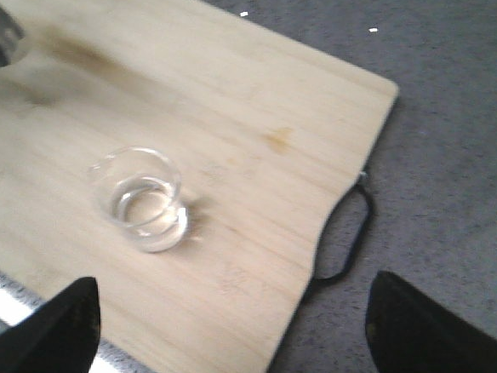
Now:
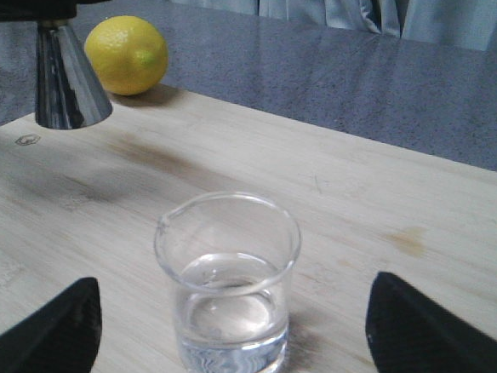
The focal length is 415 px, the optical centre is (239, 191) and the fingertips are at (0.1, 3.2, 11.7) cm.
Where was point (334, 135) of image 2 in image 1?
[239, 26]
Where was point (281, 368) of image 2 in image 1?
[183, 236]
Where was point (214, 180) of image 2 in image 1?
[134, 81]
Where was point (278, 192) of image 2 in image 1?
[188, 94]
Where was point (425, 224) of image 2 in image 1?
[294, 125]
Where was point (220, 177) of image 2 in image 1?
[139, 79]
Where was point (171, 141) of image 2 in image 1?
[92, 34]
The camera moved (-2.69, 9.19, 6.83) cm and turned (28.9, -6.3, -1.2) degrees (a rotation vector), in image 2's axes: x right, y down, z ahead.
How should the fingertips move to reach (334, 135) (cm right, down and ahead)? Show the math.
Match in image 1: (239, 26)
Lens distortion: small
Without the rotation = (239, 26) rotated by (-28.9, 6.3, 1.2) degrees = (285, 244)
Disparity in y = 244 - 135 = 109 px
Pixels from centre = 244 - 191 = 53 px
Depth = (focal length * move down - pixels from centre * move ahead) / disparity = (415 * 9.19 - 53 * 6.83) / 109 = (3813.85 - 361.99) / 109 = 3451.86 / 109 = 31.7 cm
Right of the camera = (x - centre x) * depth / focal length = (334 - 239) * 31.7 / 415 = 7.3 cm
Down from the camera = (y - centre y) * depth / focal length = (135 - 191) * 31.7 / 415 = -4.3 cm
Offset = (right, down, depth) - fingertips = (7.3, -4.3, 31.7) - (0.1, 3.2, 11.7) = (7.2, -7.5, 20.0) cm
Is that point where the fingertips would close? no
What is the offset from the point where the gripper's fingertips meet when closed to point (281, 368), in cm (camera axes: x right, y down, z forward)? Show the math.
Match in image 1: (183, 236)
Lens distortion: small
Without the rotation = (183, 236) rotated by (-28.9, 6.3, 1.2) degrees = (219, 480)
Disparity in y = 480 - 368 = 112 px
Pixels from centre = 480 - 191 = 289 px
Depth = (focal length * move down - pixels from centre * move ahead) / disparity = (415 * 9.19 - 289 * 6.83) / 112 = (3813.85 - 1973.87) / 112 = 1839.98 / 112 = 16.4 cm
Right of the camera = (x - centre x) * depth / focal length = (281 - 239) * 16.4 / 415 = 1.7 cm
Down from the camera = (y - centre y) * depth / focal length = (368 - 191) * 16.4 / 415 = 7.0 cm
Offset = (right, down, depth) - fingertips = (1.7, 7.0, 16.4) - (0.1, 3.2, 11.7) = (1.6, 3.8, 4.7) cm
Is that point where the fingertips would close? no
